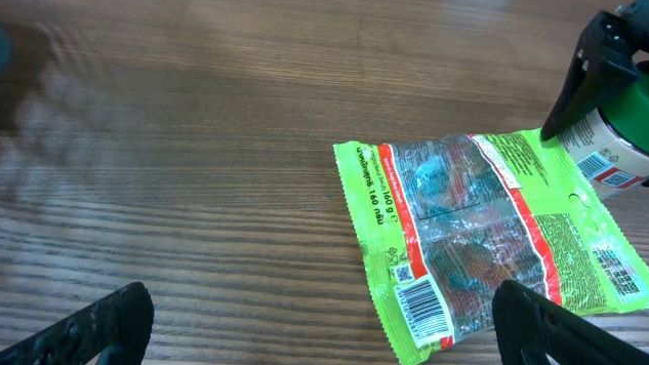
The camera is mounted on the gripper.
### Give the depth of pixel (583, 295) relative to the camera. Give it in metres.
0.199 metres

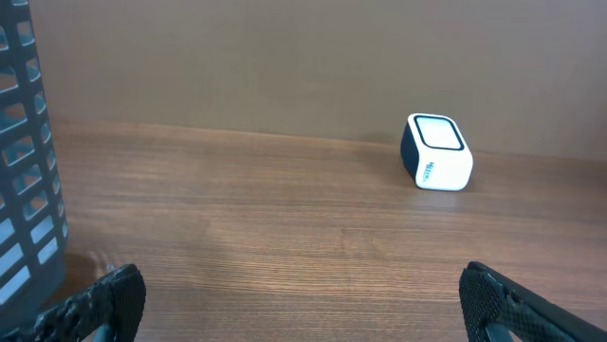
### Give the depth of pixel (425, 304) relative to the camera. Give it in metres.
0.304 metres

